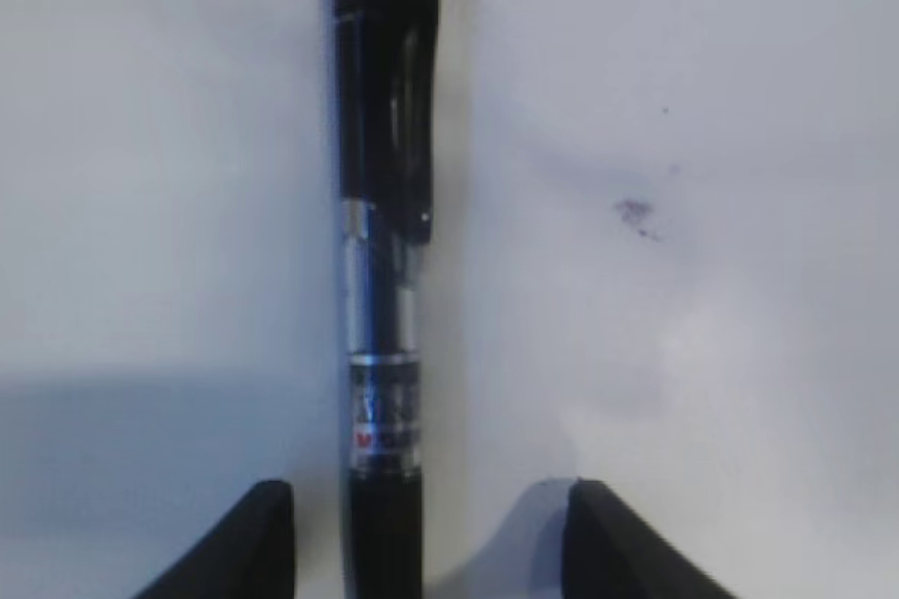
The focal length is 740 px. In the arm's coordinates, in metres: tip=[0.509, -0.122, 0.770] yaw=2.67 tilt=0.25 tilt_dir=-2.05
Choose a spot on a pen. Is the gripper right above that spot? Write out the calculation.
Pen: at (384, 439)
Spot straight below the gripper: (428, 537)
Gap right in the image ≈ -0.006 m
Gap up in the image ≈ 0.018 m
Image right, in the arm's axes = (cos(yaw), sin(yaw)) = (cos(2.67), sin(2.67)) = (-0.891, 0.454)
Image up, in the arm's axes = (-sin(yaw), cos(yaw)) = (-0.454, -0.891)
Move = gap right × image right + gap up × image up = -0.006 × (-0.891, 0.454) + 0.018 × (-0.454, -0.891) = (-0.003, -0.019) m
Target = tip + move = (0.509, -0.122) + (-0.003, -0.019) = (0.506, -0.141) m
Distance to move = √((-0.003)² + (-0.019)²) = 0.019 m
Lined up (within 0.02 m)? 0.019 < 0.02, so yes
